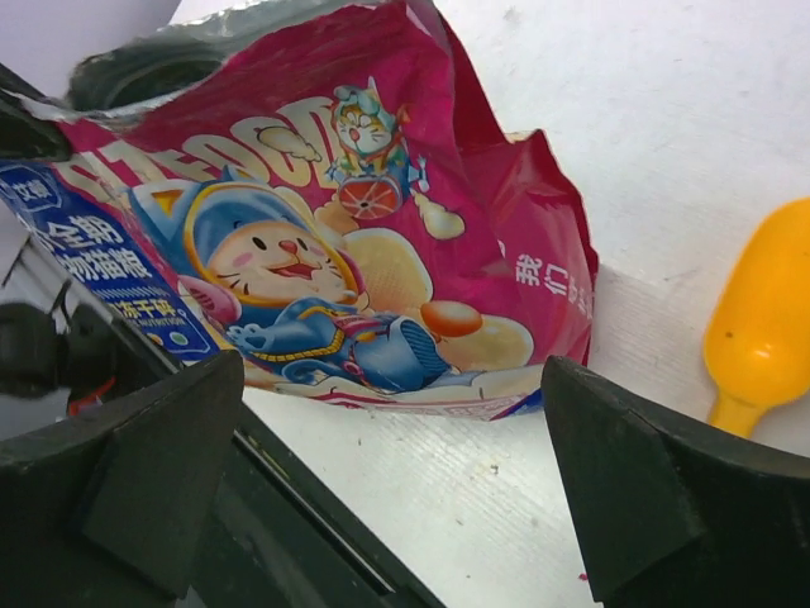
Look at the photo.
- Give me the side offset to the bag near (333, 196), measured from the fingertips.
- 0.022 meters to the left
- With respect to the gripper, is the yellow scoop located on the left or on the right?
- right
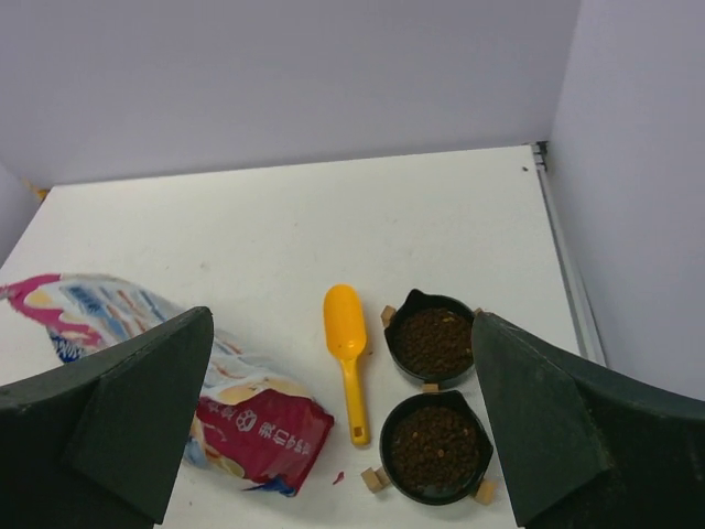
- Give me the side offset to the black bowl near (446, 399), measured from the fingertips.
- 0.123 meters to the right
